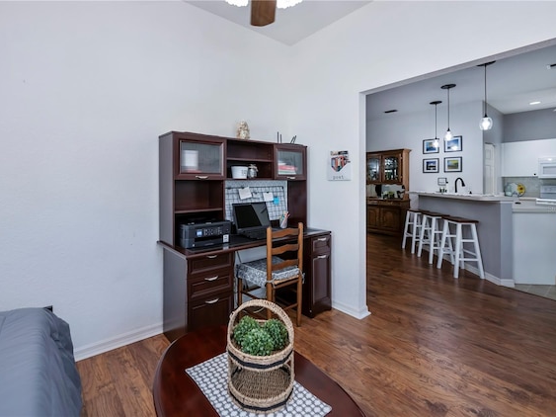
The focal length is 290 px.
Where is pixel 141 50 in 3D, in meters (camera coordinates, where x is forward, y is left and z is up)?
(2.45, 1.18, 1.36)

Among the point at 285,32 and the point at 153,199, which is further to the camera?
the point at 285,32

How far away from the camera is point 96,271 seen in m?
2.27

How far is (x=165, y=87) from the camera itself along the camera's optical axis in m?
2.60

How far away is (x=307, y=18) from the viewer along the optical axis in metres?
3.01

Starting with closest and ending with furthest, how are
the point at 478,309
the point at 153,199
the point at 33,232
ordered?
1. the point at 33,232
2. the point at 153,199
3. the point at 478,309

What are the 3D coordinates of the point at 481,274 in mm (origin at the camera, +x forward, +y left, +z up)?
(4146, -2810, -911)

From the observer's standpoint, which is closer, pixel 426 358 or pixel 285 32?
pixel 426 358

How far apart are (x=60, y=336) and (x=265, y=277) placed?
148 centimetres

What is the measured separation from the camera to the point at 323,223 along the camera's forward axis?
3.33 metres

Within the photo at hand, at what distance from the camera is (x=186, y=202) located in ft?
8.84

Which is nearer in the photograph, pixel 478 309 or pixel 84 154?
pixel 84 154

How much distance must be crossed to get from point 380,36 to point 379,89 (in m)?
0.47

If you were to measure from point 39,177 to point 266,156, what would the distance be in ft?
6.54

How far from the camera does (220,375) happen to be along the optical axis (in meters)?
1.28

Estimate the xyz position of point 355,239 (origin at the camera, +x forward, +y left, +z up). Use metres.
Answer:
(3.01, -0.78, -0.32)

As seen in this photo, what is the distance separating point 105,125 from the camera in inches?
89.5

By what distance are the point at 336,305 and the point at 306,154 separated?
1720mm

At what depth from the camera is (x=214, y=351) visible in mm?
1491

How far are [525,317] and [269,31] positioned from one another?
3.97m

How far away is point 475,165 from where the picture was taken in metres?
5.89

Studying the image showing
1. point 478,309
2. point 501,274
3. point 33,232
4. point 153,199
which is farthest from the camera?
point 501,274

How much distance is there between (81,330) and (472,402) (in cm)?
277
